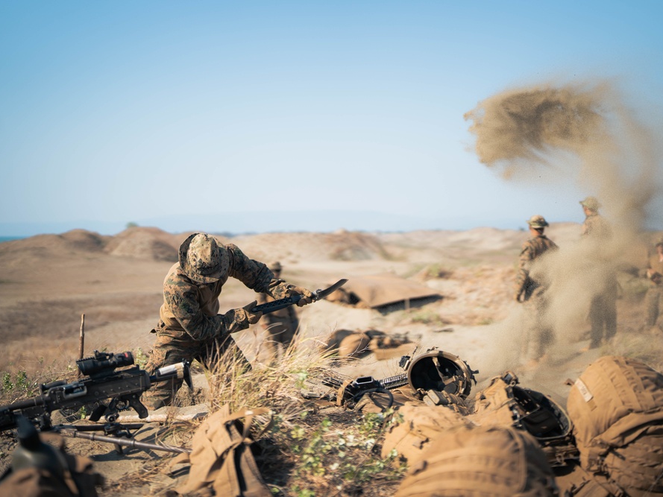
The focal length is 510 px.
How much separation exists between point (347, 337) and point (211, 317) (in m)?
3.63

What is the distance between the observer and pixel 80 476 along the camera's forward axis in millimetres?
2456

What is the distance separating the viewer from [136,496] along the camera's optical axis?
10.6ft

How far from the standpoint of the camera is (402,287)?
11.5 m

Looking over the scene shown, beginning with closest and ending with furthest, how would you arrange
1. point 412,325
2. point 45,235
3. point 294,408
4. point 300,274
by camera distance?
point 294,408, point 412,325, point 300,274, point 45,235

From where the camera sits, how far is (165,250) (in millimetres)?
24454

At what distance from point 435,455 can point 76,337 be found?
403 inches

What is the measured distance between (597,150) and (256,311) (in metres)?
5.81

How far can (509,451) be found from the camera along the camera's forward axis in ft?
7.81

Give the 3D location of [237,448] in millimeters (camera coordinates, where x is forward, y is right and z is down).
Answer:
(3064, -564, 1206)

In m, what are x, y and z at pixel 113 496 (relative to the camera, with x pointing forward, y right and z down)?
(3.20, -1.36, 1.55)

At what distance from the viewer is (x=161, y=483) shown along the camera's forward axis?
10.9 ft

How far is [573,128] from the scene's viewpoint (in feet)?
25.0

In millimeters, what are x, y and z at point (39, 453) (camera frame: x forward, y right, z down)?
(2304, -1305, 919)

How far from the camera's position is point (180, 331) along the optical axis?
4.81m

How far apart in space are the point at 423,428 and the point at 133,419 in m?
2.68

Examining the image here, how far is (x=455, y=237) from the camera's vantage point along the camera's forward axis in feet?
93.7

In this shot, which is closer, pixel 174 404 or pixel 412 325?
pixel 174 404

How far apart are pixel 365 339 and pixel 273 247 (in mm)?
15215

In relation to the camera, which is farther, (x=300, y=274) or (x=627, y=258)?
(x=300, y=274)

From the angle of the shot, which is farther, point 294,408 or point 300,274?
point 300,274

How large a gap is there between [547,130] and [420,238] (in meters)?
20.9

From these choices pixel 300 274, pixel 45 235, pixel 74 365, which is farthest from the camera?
pixel 45 235
